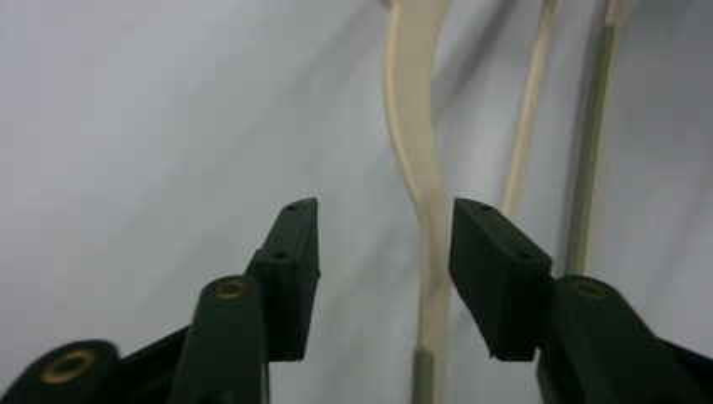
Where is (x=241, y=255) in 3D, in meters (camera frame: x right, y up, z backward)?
(-0.052, -0.024, -0.164)

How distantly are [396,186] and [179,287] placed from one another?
10.7cm

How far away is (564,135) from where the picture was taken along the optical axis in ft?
0.581

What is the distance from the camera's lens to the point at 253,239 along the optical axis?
0.165 meters

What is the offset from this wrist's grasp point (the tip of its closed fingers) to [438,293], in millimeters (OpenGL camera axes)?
(22, -28, -29)

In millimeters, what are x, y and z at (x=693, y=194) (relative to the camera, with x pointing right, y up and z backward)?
(158, 4, -170)

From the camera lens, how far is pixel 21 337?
6.12 inches

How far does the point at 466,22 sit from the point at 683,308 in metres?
0.168

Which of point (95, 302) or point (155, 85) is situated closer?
point (95, 302)

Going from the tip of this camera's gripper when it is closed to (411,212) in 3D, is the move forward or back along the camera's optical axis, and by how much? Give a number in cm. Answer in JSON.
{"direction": "forward", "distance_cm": 5.3}

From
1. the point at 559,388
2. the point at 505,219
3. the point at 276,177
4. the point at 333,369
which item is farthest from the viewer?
the point at 276,177

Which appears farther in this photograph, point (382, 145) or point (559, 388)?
point (382, 145)

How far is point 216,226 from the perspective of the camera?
167 mm

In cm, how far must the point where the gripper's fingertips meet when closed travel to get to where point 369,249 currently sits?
5.2

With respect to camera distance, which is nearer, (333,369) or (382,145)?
(333,369)

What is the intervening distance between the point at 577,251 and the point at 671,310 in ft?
0.152

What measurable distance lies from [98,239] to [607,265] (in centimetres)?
23.0

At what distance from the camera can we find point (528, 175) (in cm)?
17.2

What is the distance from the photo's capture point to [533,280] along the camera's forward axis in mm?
71

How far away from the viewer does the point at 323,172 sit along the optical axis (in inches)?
6.79

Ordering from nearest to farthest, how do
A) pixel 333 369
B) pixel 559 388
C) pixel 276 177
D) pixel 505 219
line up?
1. pixel 559 388
2. pixel 505 219
3. pixel 333 369
4. pixel 276 177

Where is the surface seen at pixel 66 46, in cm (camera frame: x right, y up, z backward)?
(-15.2, 8.2, -19.0)

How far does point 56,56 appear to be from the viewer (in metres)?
0.188

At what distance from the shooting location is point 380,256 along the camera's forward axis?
16.3cm

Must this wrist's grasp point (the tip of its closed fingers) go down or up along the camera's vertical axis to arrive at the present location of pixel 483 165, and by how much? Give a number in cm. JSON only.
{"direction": "up", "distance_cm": 2.5}

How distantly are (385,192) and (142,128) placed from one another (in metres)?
0.124

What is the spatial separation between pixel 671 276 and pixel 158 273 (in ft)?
0.749
